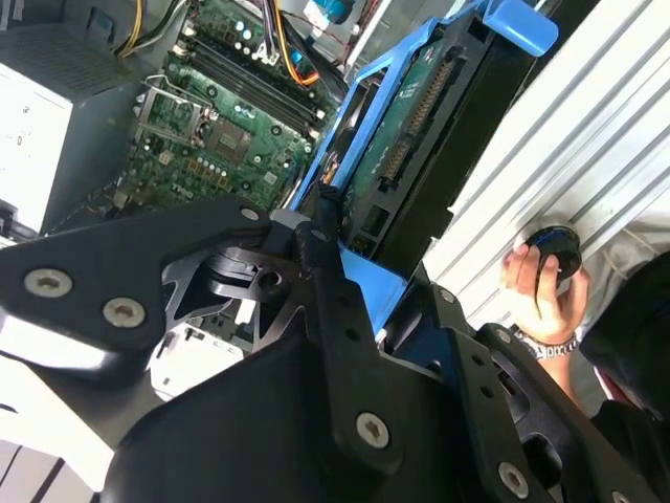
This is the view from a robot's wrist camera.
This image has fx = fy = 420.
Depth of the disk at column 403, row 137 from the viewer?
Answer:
~0.123 metres
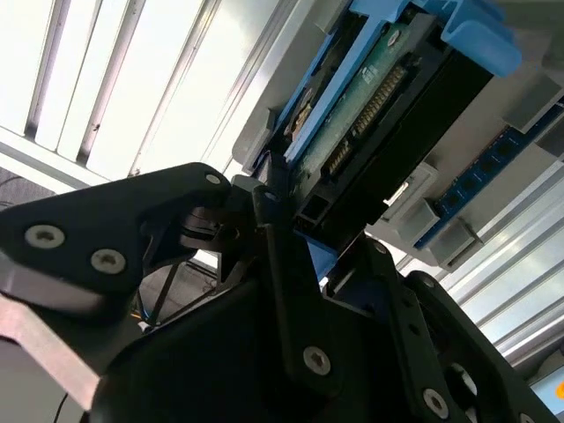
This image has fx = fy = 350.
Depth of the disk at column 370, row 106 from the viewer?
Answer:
~0.102 metres
